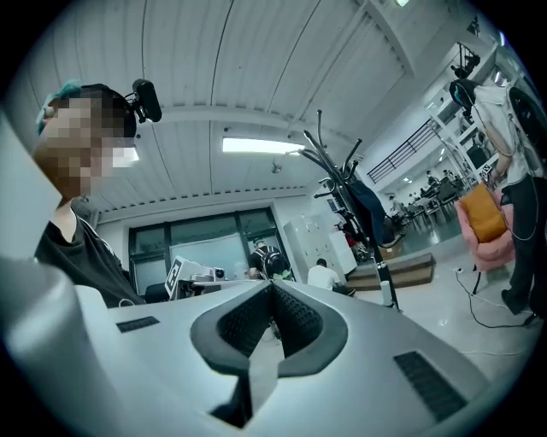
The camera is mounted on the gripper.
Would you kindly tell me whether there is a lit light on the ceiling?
Yes, there is a lit light on the ceiling.

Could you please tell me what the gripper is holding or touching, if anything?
The gripper does not appear to be holding any object.

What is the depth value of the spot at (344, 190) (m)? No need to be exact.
0.5 metres

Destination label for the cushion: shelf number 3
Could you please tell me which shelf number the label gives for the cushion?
The label gives shelf number 3 for the cushion.

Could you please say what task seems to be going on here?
No clear task; people are standing and sitting around a large room.

